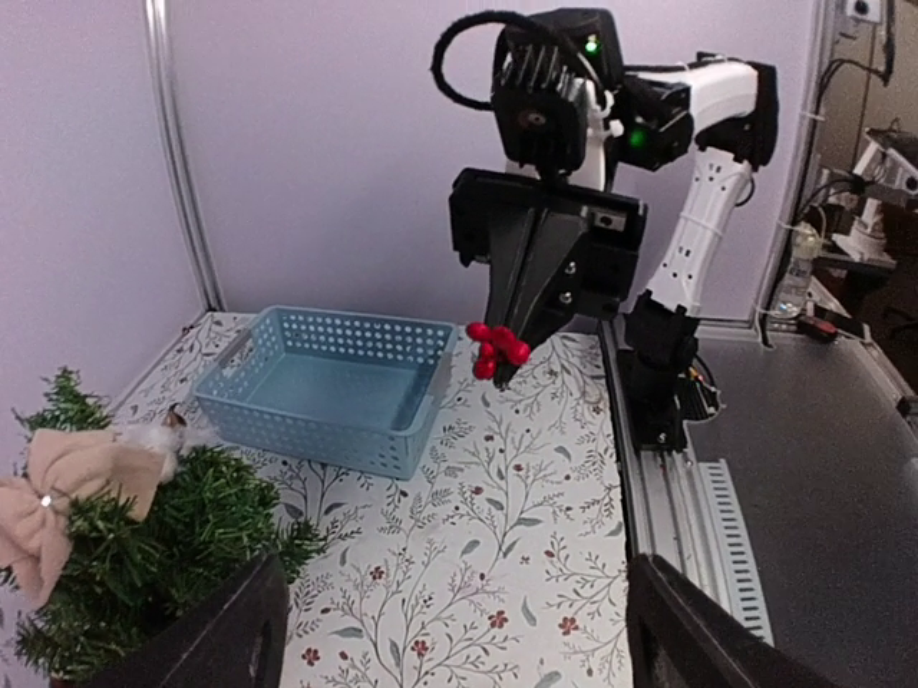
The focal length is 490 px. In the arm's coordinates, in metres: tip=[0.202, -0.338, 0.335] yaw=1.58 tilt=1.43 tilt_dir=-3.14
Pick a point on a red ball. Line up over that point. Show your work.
Red ball: pixel (479, 333)
Spot straight below the gripper: below the picture
Offset right in the picture ≈ 0.010 m
Offset up in the picture ≈ 0.118 m
Picture right, in the arm's axes = (cos(yaw), sin(yaw)) = (cos(1.58), sin(1.58)) = (-0.009, 1.000)
Picture up, in the arm's axes = (-sin(yaw), cos(yaw)) = (-1.000, -0.009)
Move = offset right × picture right + offset up × picture up = 0.010 × (-0.009, 1.000) + 0.118 × (-1.000, -0.009) = (-0.118, 0.009) m
New position = tip + move = (0.202, -0.338) + (-0.118, 0.009) = (0.084, -0.329) m
Length of the move = √((-0.118)² + 0.009²) = 0.118 m
Already lined up (within 0.02 m)? 0.118 ≥ 0.02, so no
